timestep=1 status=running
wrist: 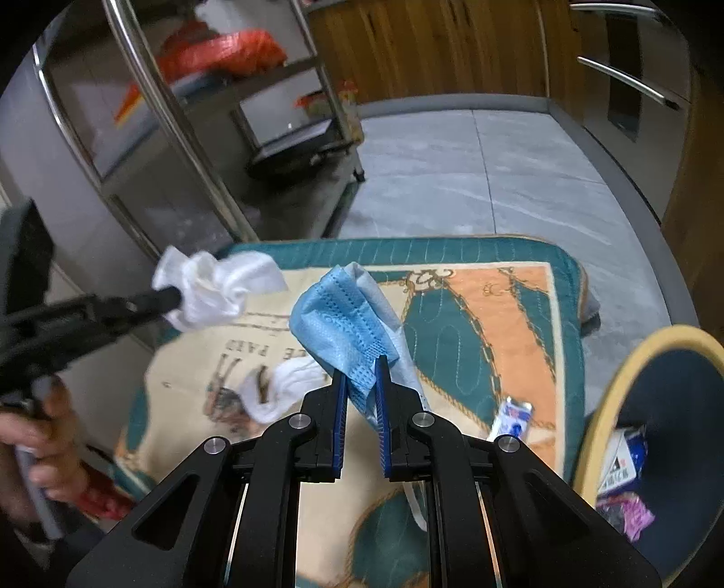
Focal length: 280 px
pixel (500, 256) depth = 257 mm.
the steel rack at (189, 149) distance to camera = 278 mm.
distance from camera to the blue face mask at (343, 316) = 125 mm.
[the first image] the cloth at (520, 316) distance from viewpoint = 216 mm.
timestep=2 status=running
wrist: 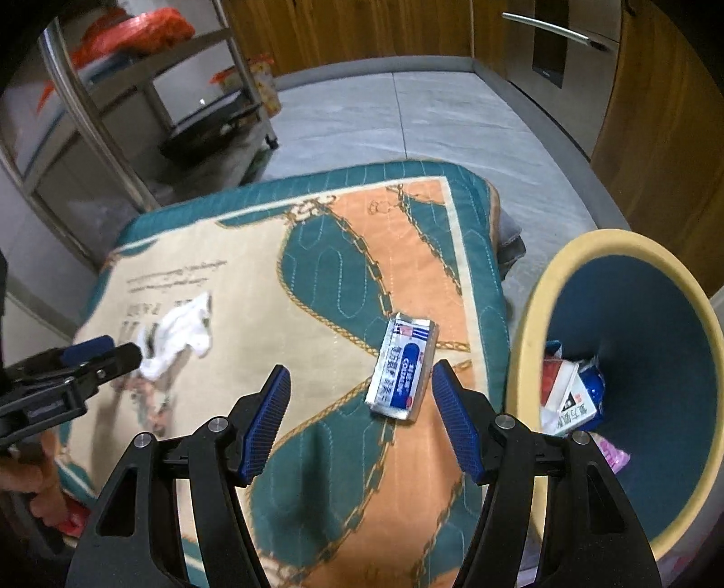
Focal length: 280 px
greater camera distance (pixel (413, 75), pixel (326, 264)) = Pixel (413, 75).
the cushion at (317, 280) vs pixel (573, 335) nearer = The cushion at (317, 280).
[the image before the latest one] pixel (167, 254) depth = 155 mm.
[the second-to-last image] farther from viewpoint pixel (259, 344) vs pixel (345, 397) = Pixel (259, 344).
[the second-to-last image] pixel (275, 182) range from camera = 769 mm.
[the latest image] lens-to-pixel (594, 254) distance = 147 mm.
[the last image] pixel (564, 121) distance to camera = 466 mm.
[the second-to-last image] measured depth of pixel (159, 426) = 247 mm.
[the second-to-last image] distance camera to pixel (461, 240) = 287 mm.
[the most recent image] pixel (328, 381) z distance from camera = 165 mm.
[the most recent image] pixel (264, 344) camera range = 186 mm.
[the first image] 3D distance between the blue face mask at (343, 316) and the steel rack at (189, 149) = 340 mm.
